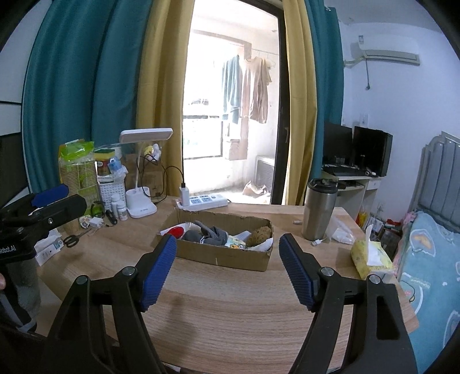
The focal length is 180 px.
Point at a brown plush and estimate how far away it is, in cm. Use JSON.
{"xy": [260, 234], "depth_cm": 38.4}
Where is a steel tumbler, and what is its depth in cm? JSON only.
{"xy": [319, 209], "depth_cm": 41.5}
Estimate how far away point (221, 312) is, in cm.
26.1
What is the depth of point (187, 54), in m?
0.624
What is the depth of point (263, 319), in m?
0.244
